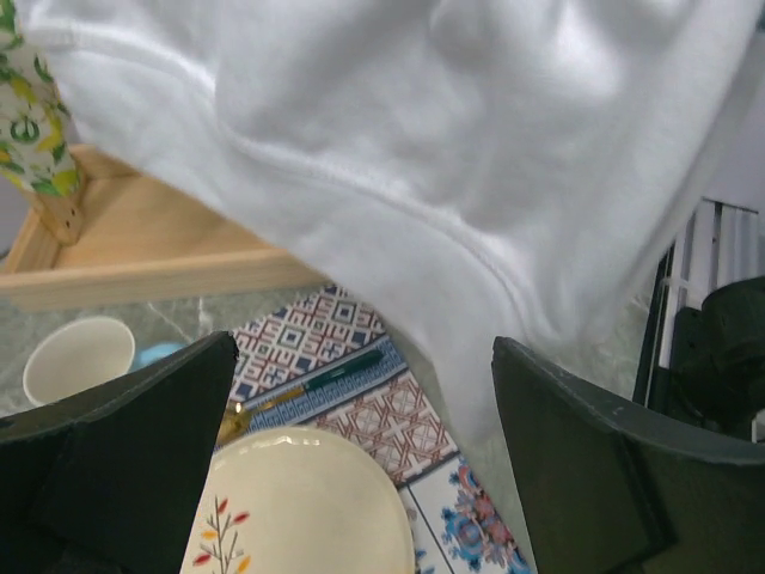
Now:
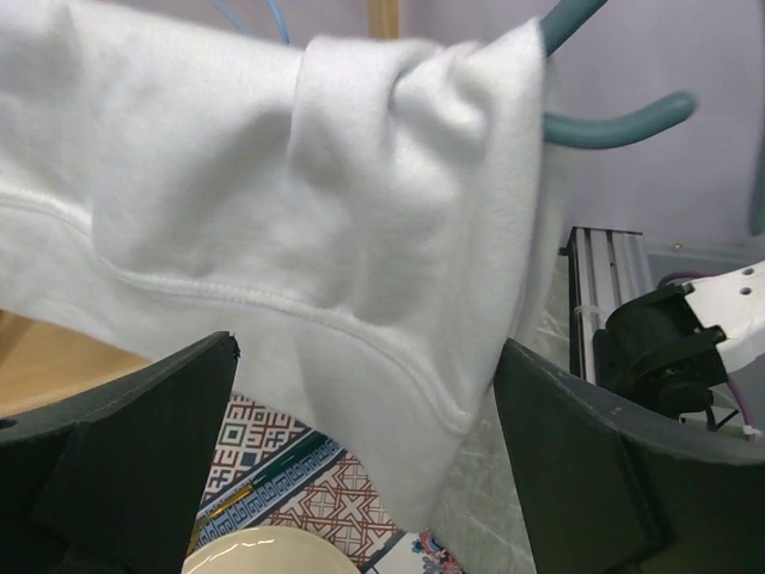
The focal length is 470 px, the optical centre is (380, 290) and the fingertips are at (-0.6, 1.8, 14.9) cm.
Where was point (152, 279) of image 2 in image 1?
[267, 150]
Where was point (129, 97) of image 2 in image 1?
out of view
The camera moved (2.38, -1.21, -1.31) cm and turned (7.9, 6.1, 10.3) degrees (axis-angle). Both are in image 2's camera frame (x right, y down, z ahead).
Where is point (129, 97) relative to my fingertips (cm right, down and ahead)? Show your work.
In image 1: out of view, so can't triangulate
Estimated depth ≈ 14.1 cm
Right of the camera = (x − centre x) × depth ÷ focal length = (129 − 380) × 14.1 ÷ 470 = -7.5 cm
Down from the camera = (y − centre y) × depth ÷ focal length = (97 − 290) × 14.1 ÷ 470 = -5.8 cm
From the fingertips = (right, down, depth) − fingertips = (-7.5, -5.8, 14.1) − (-0.6, 1.8, 14.9) = (-6.9, -7.6, -0.8) cm
Between the fingers? no
